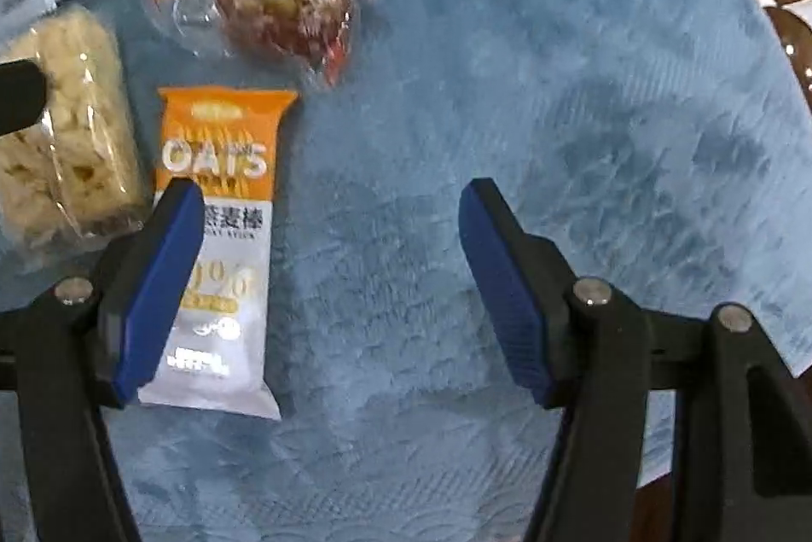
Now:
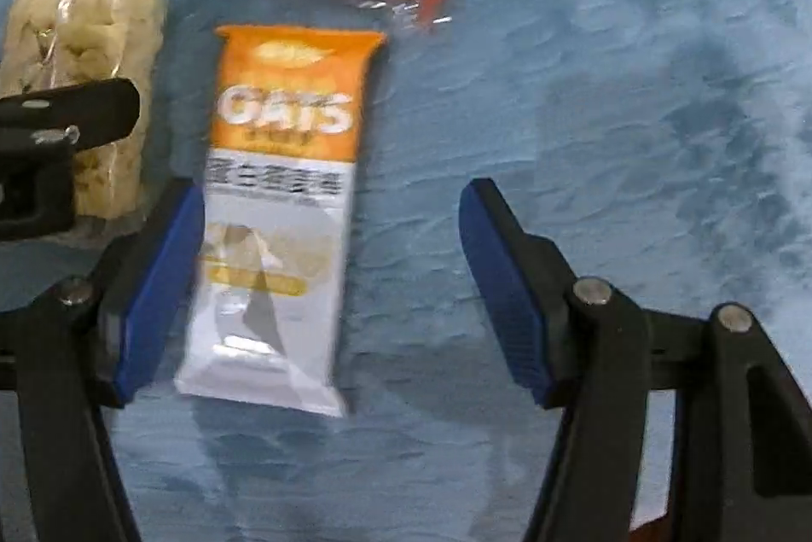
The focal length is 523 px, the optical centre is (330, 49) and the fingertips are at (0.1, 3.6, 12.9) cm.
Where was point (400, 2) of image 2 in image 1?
[309, 64]
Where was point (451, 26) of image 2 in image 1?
[355, 81]
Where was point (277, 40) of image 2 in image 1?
[206, 100]
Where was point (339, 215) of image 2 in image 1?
[262, 245]
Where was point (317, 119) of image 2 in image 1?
[241, 165]
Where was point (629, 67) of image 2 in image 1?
[520, 108]
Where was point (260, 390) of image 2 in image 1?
[208, 396]
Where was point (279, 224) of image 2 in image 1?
[213, 253]
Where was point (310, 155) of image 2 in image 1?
[236, 196]
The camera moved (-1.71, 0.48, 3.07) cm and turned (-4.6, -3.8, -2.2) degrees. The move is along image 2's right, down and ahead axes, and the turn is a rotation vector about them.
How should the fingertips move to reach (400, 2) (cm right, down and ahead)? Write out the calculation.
In image 1: (309, 64)
Lens distortion: small
With the camera's turn undone = (309, 64) rotated by (4.6, 3.8, 2.2) degrees = (344, 22)
Disparity in x = 344 − 400 = -56 px
Pixels from centre = 344 − 330 = 14 px
Depth = (focal length × move right − pixels from centre × move ahead) / disparity = (523 × (-1.71) − 14 × 3.07) / (-56) = (-894.33 − 42.98) / (-56) = -937.31 / (-56) = 16.7 cm
Right of the camera = (x − centre x) × depth / focal length = (400 − 330) × 16.7 / 523 = 2.2 cm
Down from the camera = (y − centre y) × depth / focal length = (2 − 49) × 16.7 / 523 = -1.5 cm
Offset = (right, down, depth) − fingertips = (2.2, -1.5, 16.7) − (0.1, 3.6, 12.9) = (2.1, -5.1, 3.8) cm
Between the fingers? no
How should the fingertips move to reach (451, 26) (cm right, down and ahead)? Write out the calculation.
In image 1: (355, 81)
Lens distortion: small
With the camera's turn undone = (355, 81) rotated by (4.6, 3.8, 2.2) degrees = (389, 41)
Disparity in x = 389 − 451 = -62 px
Pixels from centre = 389 − 330 = 59 px
Depth = (focal length × move right − pixels from centre × move ahead) / disparity = (523 × (-1.71) − 59 × 3.07) / (-62) = (-894.33 − 181.13) / (-62) = -1075.46 / (-62) = 17.3 cm
Right of the camera = (x − centre x) × depth / focal length = (451 − 330) × 17.3 / 523 = 4.0 cm
Down from the camera = (y − centre y) × depth / focal length = (26 − 49) × 17.3 / 523 = -0.8 cm
Offset = (right, down, depth) − fingertips = (4.0, -0.8, 17.3) − (0.1, 3.6, 12.9) = (3.9, -4.4, 4.4) cm
Between the fingers? no
